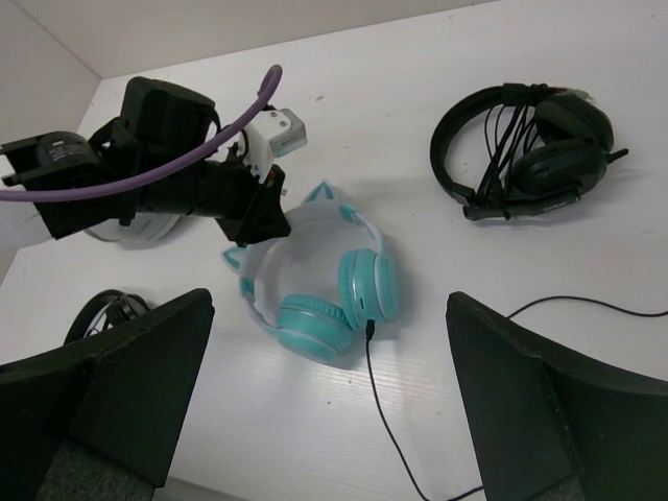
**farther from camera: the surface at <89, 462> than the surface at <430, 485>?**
no

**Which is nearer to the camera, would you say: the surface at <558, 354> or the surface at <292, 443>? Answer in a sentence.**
Of the surface at <558, 354> and the surface at <292, 443>, the lower depth value goes to the surface at <558, 354>.

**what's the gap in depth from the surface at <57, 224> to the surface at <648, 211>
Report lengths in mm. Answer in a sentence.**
The surface at <648, 211> is more remote from the camera than the surface at <57, 224> by 96 mm.

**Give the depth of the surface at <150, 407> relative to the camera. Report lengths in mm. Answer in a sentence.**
The surface at <150, 407> is at a depth of 103 mm.

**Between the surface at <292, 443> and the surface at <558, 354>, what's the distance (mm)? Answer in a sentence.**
Measured in 3D, the distance from the surface at <292, 443> to the surface at <558, 354> is 413 mm.

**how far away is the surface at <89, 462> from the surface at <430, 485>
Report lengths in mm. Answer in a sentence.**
A string stretched from the surface at <430, 485> to the surface at <89, 462> would measure 375 mm.

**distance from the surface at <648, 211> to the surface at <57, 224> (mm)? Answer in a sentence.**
From the surface at <648, 211> to the surface at <57, 224> it is 537 mm.

